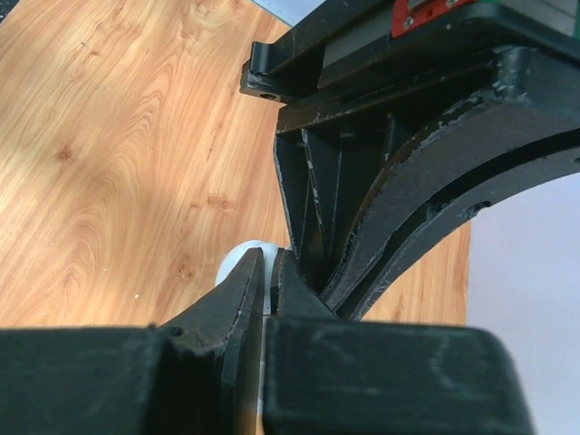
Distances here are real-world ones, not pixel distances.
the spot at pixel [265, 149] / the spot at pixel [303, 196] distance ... 0.371 meters
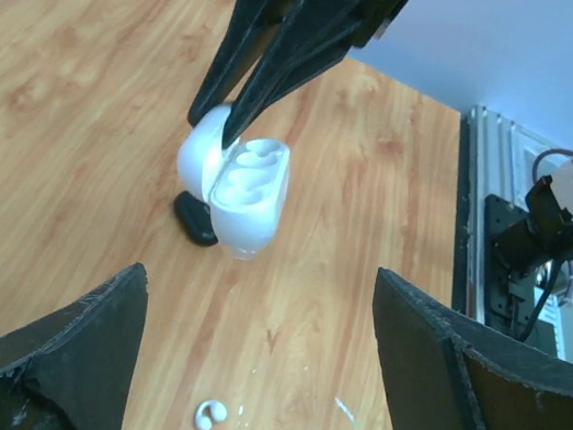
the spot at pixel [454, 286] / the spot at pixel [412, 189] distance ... 0.145 meters
